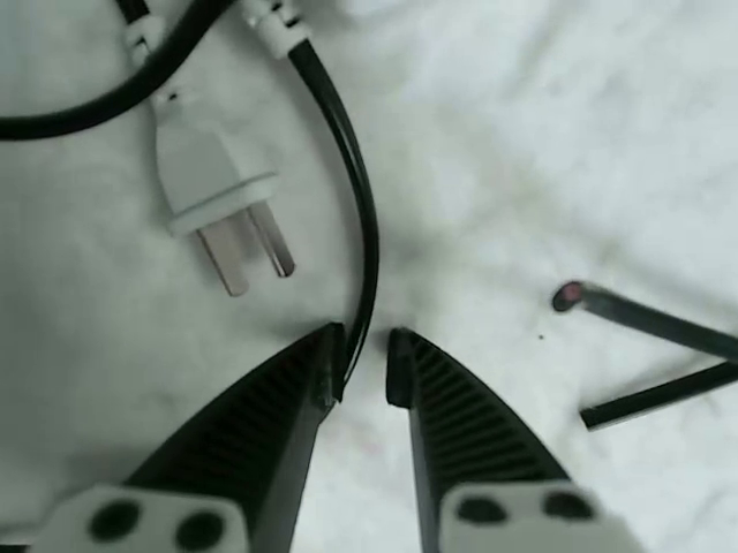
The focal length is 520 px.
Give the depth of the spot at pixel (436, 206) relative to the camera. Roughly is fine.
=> 108 mm
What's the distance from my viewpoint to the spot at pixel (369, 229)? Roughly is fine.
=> 108 mm
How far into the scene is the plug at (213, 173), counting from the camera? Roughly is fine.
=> 99 mm
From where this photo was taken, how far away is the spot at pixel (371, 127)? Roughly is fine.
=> 103 mm
